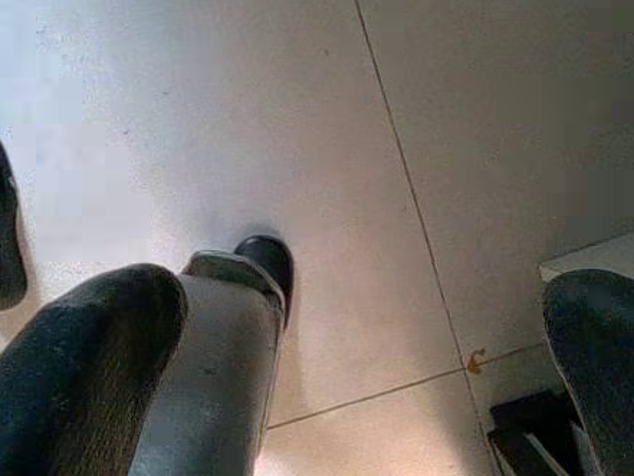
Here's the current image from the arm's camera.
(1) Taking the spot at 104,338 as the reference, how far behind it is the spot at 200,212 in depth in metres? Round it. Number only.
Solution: 0.50
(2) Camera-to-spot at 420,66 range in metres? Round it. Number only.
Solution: 0.55
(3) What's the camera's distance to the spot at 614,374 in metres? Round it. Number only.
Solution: 0.08
